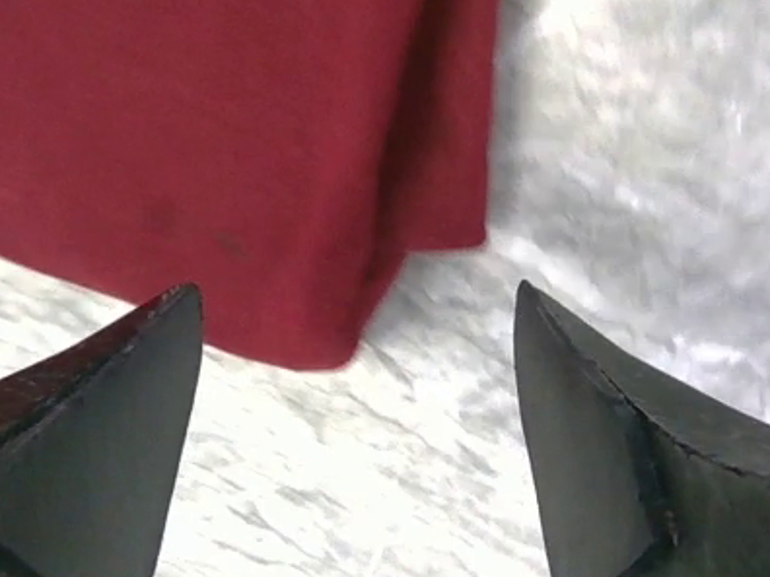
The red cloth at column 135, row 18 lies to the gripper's left.
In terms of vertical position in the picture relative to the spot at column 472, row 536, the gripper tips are further up.
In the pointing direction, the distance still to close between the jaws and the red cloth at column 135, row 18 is 8.1 cm.
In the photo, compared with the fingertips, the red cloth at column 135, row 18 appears higher.
